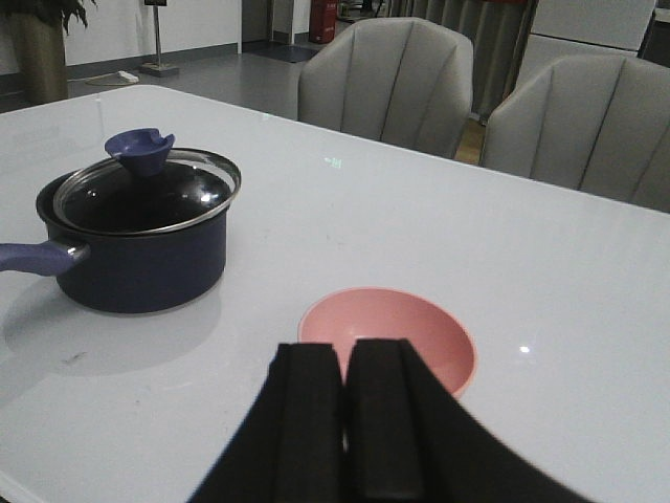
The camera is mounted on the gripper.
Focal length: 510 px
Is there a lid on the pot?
Yes, the pot has a glass lid on it.
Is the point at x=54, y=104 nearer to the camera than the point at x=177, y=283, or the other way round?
point at x=177, y=283
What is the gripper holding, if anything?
The gripper doesn't appear to be holding anything; its black fingers are close together in front of the pink dish.
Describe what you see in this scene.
A white table holds a dark blue pot with a glass lid on the left and a round pink dish near the middle. Black gripper fingers reach in from the bottom of the view, in front of the pink dish. Two light grey padded chairs stand on the far side of the table, with a grey floor and part of a plant pot behind.
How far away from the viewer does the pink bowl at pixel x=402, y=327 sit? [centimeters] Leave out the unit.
45.1
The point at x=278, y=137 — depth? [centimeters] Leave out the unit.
94.6
